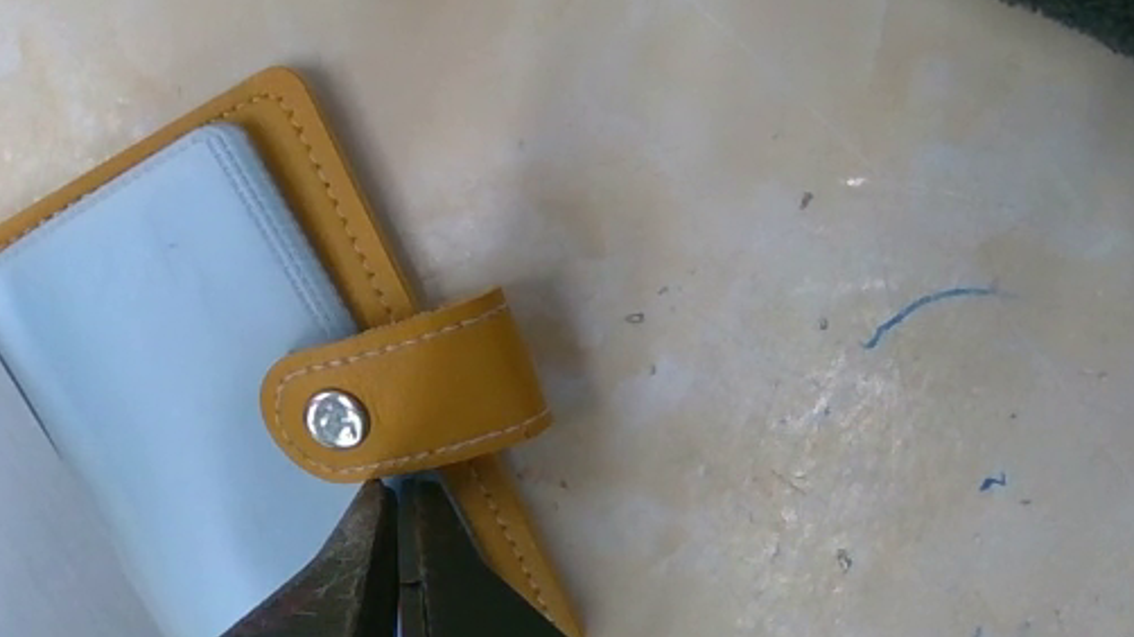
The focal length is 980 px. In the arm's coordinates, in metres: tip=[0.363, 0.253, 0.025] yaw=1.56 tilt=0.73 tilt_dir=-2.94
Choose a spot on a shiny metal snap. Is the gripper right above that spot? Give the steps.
Shiny metal snap: at (339, 423)
Spot straight below the gripper: (413, 484)
Error right in the image ≈ -0.008 m
Error up in the image ≈ 0.013 m
Image right, in the arm's axes = (cos(yaw), sin(yaw)) = (cos(1.56), sin(1.56)) = (0.011, 1.000)
Image up, in the arm's axes = (-sin(yaw), cos(yaw)) = (-1.000, 0.011)
Move = error right · image right + error up · image up = -0.008 · (0.011, 1.000) + 0.013 · (-1.000, 0.011) = (-0.013, -0.008) m
Goal = tip + move = (0.363, 0.253) + (-0.013, -0.008) = (0.350, 0.245) m
Distance to move = √((-0.013)² + (-0.008)²) = 0.015 m
Lined up (within 0.02 m)? 0.015 < 0.02, so yes
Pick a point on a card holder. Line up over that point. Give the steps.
Card holder: at (25, 283)
Spot straight below the gripper: (413, 484)
Error right in the image ≈ -0.061 m
Error up in the image ≈ 0.031 m
Image right, in the arm's axes = (cos(yaw), sin(yaw)) = (cos(1.56), sin(1.56)) = (0.011, 1.000)
Image up, in the arm's axes = (-sin(yaw), cos(yaw)) = (-1.000, 0.011)
Move = error right · image right + error up · image up = -0.061 · (0.011, 1.000) + 0.031 · (-1.000, 0.011) = (-0.032, -0.061) m
Goal = tip + move = (0.363, 0.253) + (-0.032, -0.061) = (0.331, 0.192) m
Distance to move = √((-0.032)² + (-0.061)²) = 0.069 m
Already lined up (within 0.02 m)? 0.069 ≥ 0.02, so no
